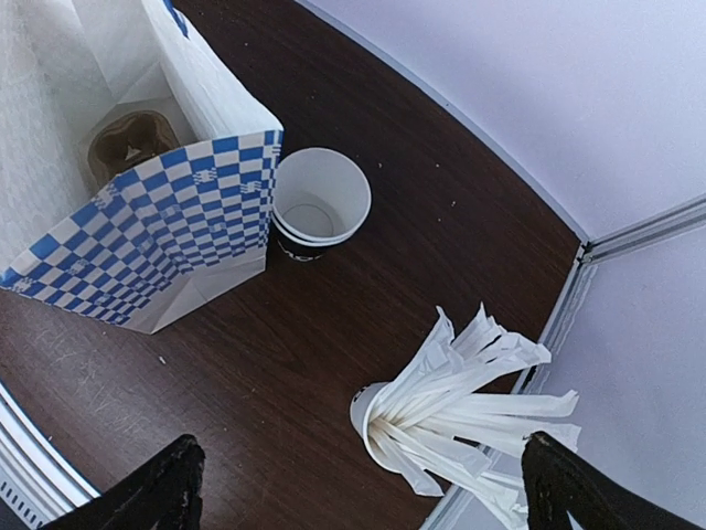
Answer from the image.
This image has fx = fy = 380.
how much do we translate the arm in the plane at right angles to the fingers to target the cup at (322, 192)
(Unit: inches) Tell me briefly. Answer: Move the gripper 1.6 inches left and 0.0 inches up.
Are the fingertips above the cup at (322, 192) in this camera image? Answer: No.
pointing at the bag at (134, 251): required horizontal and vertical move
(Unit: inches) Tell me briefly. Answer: Shift it 5.1 inches left and 0.7 inches up.
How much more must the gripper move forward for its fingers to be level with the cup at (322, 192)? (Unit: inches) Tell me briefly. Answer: 12.4 inches more.
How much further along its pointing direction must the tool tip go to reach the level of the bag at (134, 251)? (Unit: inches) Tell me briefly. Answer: 4.3 inches from the fingertips.
